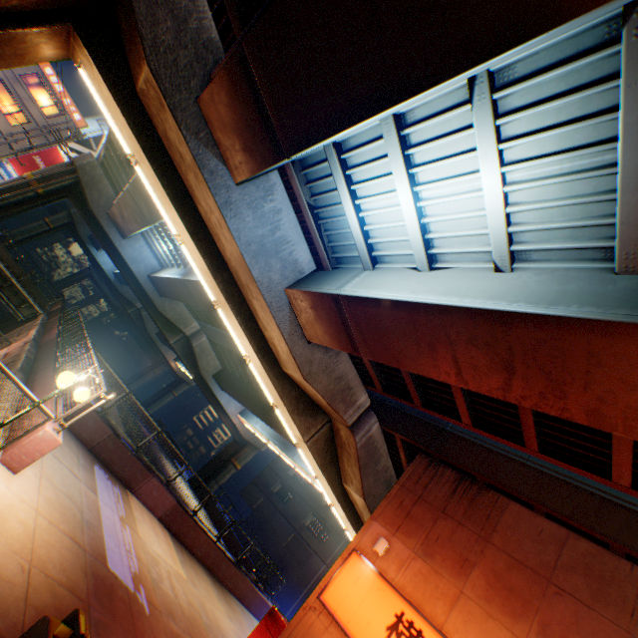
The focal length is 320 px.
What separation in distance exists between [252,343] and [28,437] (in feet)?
20.2

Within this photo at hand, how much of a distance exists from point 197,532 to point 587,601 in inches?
583

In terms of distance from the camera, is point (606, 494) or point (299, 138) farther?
point (606, 494)

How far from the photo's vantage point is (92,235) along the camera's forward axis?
41.5 meters

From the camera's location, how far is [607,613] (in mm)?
7105

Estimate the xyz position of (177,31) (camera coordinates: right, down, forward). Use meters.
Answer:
(-3.31, -6.75, 7.49)

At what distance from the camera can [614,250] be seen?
471 centimetres

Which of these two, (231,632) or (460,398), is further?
(231,632)

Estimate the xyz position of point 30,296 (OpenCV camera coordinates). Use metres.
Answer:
(-22.56, -1.75, 24.94)

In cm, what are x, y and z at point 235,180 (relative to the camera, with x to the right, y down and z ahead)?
(-231, -382, 884)

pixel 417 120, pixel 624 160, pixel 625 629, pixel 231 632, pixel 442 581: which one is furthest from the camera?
pixel 231 632

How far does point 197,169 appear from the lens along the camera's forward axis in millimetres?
8250

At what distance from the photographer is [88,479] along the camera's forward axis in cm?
997

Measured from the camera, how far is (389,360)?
825 cm

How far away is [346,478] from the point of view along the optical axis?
48.3 feet

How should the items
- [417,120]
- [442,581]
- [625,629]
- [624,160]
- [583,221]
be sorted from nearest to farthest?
[624,160]
[583,221]
[417,120]
[625,629]
[442,581]

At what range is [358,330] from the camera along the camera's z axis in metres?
8.52

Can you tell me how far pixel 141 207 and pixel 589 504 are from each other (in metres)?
22.2

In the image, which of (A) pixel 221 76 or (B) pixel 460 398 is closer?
(A) pixel 221 76

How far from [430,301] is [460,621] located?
8072 millimetres

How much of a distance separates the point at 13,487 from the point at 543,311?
10132 mm

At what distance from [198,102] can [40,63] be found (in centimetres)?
425

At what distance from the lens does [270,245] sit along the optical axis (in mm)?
9680
